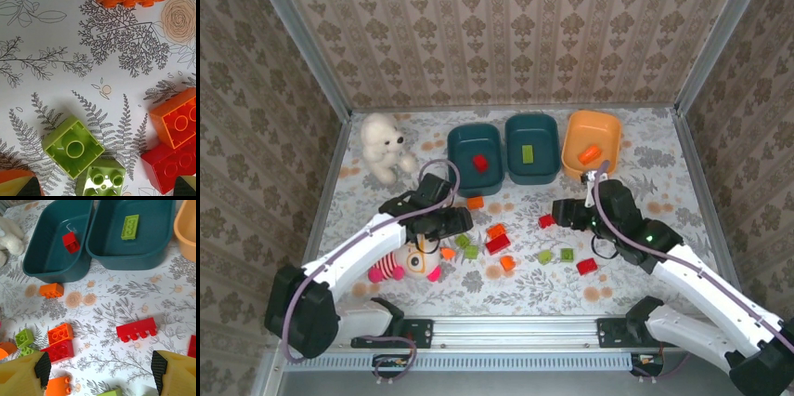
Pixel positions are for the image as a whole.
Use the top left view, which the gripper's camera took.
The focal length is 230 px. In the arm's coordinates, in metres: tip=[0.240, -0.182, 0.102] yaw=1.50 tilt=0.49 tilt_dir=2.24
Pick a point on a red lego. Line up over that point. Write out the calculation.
Red lego: at (179, 159)
Where the gripper would land: (69, 141)
Offset right in the picture ≈ 0.094 m
Offset up in the picture ≈ -0.027 m
Picture right, in the arm's axes = (cos(yaw), sin(yaw)) = (cos(1.50), sin(1.50)) = (0.071, 0.997)
Picture up, in the arm's axes = (-sin(yaw), cos(yaw)) = (-0.997, 0.071)
Move = offset right * picture right + offset up * picture up = 0.094 * (0.071, 0.997) + (-0.027) * (-0.997, 0.071) = (0.034, 0.092) m
Target = tip + move = (0.240, -0.182) + (0.034, 0.092) = (0.274, -0.090) m
Distance to move = sqrt(0.034^2 + 0.092^2) = 0.098 m
Lined up before moving (within 0.02 m)? 0.098 >= 0.02, so no
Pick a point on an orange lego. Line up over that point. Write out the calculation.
Orange lego: at (185, 117)
Where the gripper would land: (69, 141)
Offset right in the picture ≈ 0.097 m
Offset up in the picture ≈ 0.009 m
Picture right, in the arm's axes = (cos(yaw), sin(yaw)) = (cos(1.50), sin(1.50)) = (0.071, 0.997)
Picture up, in the arm's axes = (-sin(yaw), cos(yaw)) = (-0.997, 0.071)
Move = offset right * picture right + offset up * picture up = 0.097 * (0.071, 0.997) + 0.009 * (-0.997, 0.071) = (-0.002, 0.097) m
Target = tip + move = (0.240, -0.182) + (-0.002, 0.097) = (0.238, -0.085) m
Distance to move = sqrt((-0.002)^2 + 0.097^2) = 0.097 m
Lined up before moving (within 0.02 m)? 0.097 >= 0.02, so no
